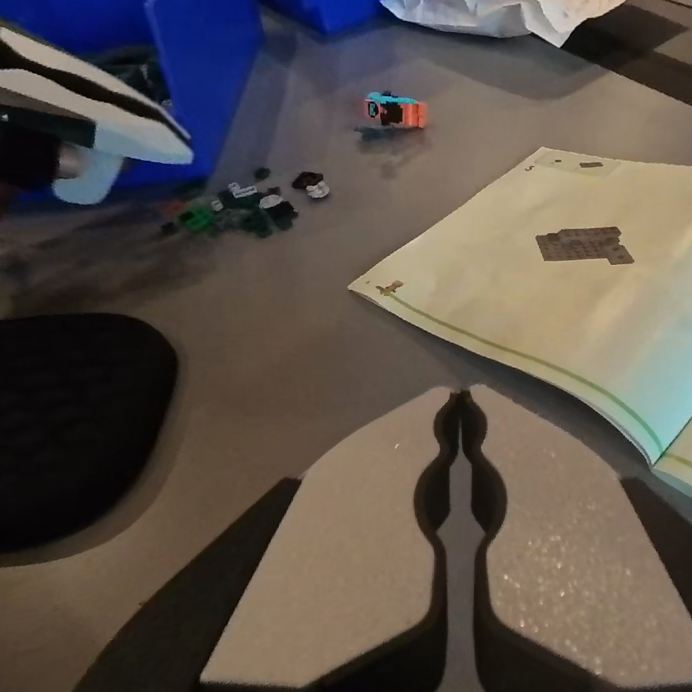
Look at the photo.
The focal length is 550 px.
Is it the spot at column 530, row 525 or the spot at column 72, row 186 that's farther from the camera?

the spot at column 72, row 186

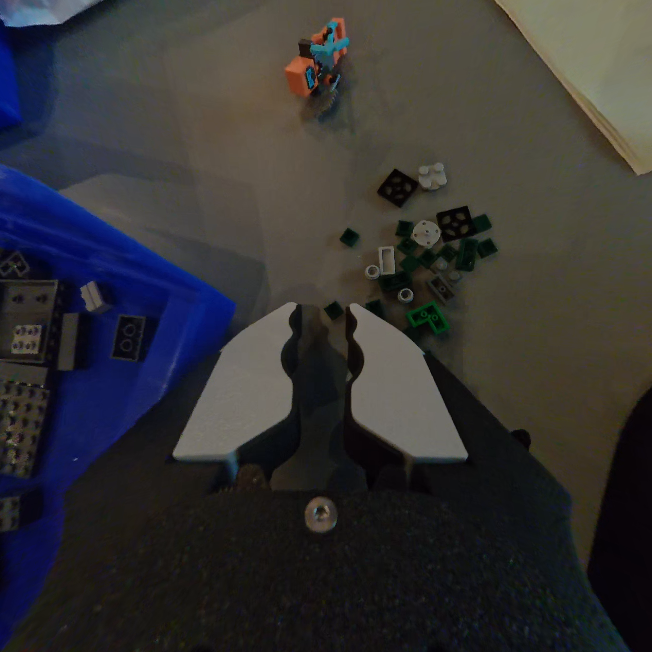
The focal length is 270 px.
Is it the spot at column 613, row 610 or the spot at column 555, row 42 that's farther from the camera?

the spot at column 555, row 42

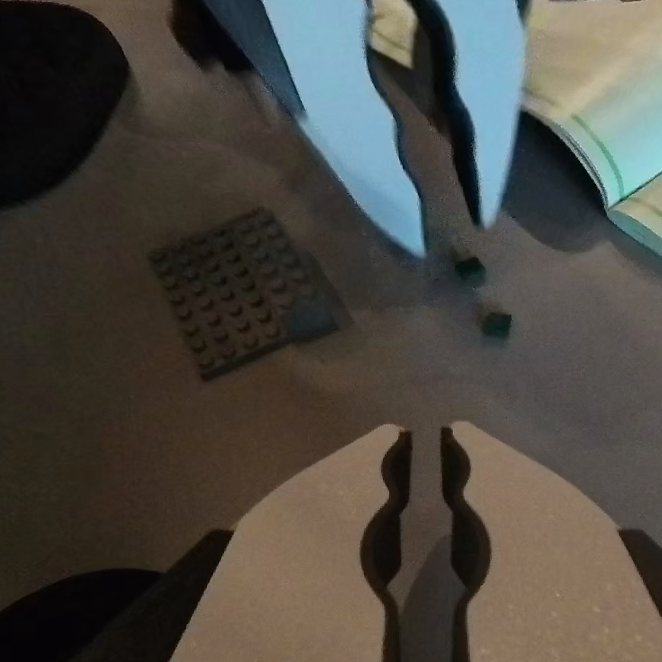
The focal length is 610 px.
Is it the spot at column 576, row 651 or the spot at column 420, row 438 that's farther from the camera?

the spot at column 420, row 438

